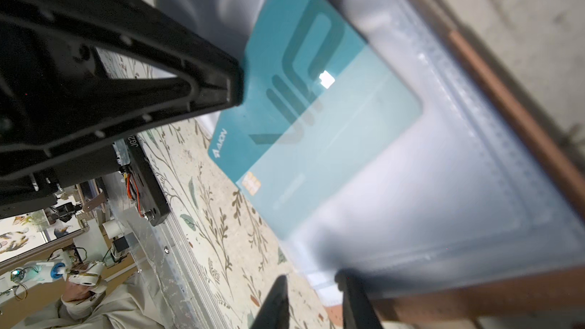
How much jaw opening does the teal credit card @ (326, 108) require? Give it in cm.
5.6 centimetres
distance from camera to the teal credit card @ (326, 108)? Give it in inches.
2.8 inches
